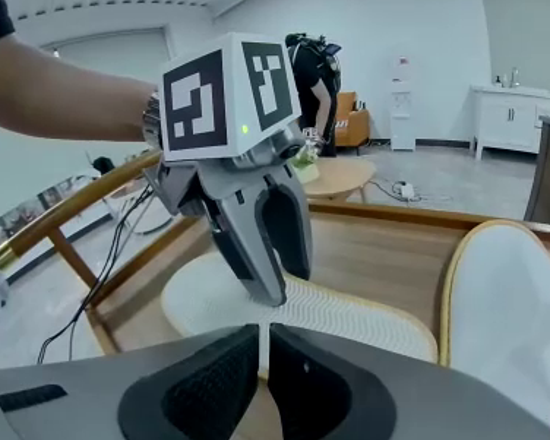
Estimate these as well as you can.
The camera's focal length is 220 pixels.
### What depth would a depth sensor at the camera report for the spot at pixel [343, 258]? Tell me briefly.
0.23 meters, roughly.

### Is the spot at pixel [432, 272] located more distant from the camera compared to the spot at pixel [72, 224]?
No.

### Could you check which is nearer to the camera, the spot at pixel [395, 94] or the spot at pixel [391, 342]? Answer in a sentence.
The spot at pixel [391, 342] is nearer.

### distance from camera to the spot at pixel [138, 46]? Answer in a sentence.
I'd say 2.50 meters.

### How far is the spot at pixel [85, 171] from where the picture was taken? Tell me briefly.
2.34 meters, roughly.

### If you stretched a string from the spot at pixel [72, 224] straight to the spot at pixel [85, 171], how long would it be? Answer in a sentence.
It comes to 0.72 meters.

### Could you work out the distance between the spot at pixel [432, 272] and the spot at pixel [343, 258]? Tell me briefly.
About 0.09 meters, straight-line.

